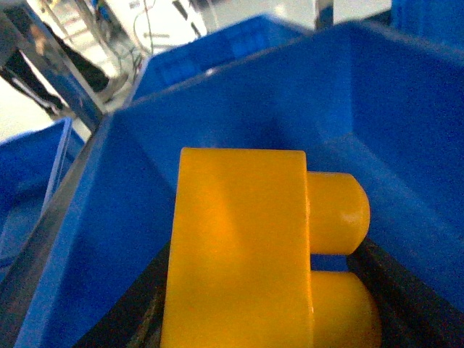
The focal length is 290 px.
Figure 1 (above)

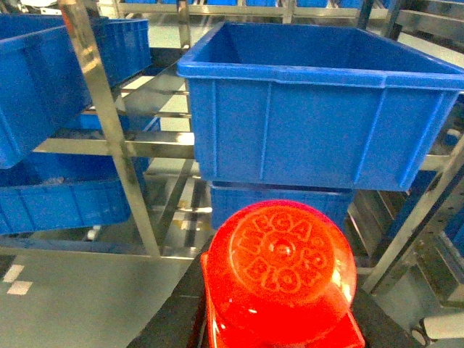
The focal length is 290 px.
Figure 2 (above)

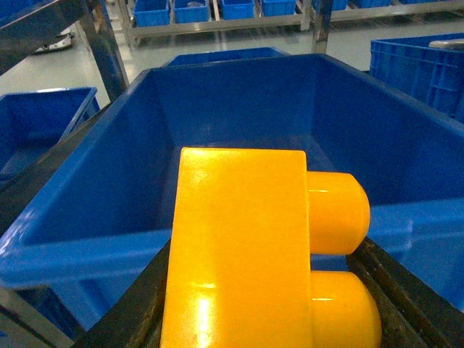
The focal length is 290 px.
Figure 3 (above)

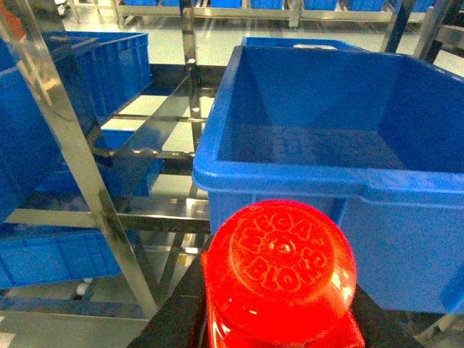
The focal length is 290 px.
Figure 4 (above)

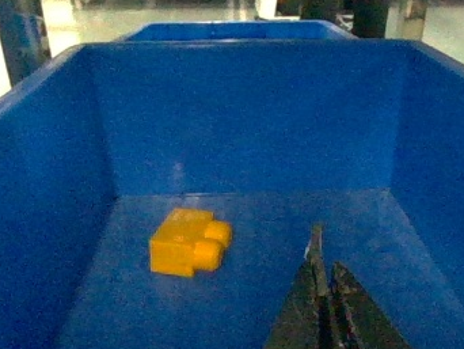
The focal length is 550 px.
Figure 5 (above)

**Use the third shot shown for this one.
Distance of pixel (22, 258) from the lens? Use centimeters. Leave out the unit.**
15.8

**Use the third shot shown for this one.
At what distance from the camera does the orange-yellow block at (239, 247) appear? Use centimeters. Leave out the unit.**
7.0

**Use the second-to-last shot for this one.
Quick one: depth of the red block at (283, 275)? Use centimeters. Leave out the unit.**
6.1

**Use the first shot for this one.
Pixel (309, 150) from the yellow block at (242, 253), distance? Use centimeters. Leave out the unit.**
42.4

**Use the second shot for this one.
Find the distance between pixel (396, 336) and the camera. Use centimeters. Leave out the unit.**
6.1

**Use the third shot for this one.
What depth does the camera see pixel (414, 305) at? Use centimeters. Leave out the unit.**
6.7

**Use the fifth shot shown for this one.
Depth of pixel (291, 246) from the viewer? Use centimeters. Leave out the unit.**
51.2

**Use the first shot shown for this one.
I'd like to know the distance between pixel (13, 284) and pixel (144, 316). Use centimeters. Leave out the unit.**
46.0

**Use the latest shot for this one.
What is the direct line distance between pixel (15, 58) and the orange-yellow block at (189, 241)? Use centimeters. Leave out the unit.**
55.3

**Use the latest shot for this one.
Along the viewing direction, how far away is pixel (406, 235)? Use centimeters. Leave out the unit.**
51.8

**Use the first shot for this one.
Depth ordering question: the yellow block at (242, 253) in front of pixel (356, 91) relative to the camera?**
yes

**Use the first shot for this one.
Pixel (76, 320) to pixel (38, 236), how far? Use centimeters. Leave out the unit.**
34.0

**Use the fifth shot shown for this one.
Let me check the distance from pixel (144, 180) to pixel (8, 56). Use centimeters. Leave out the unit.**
41.9

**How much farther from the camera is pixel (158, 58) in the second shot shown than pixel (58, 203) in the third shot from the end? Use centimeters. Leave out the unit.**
86.4

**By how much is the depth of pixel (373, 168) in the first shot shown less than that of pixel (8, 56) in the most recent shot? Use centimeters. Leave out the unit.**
46.2

